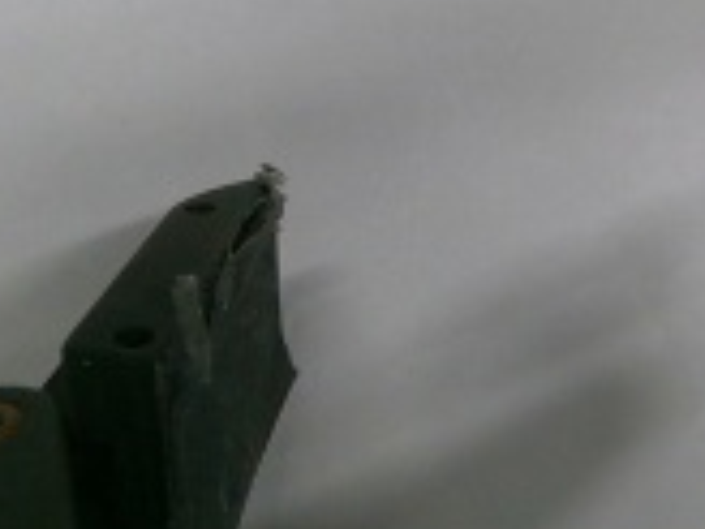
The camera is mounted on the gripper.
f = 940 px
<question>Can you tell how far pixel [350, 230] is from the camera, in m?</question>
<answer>0.120m</answer>
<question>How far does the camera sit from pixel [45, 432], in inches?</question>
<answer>2.6in</answer>
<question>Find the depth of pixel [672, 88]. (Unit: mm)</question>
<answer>137mm</answer>
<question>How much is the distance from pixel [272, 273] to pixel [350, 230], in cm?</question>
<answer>2.8cm</answer>
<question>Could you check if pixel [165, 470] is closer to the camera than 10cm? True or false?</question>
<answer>true</answer>
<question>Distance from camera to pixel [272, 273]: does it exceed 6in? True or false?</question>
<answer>false</answer>
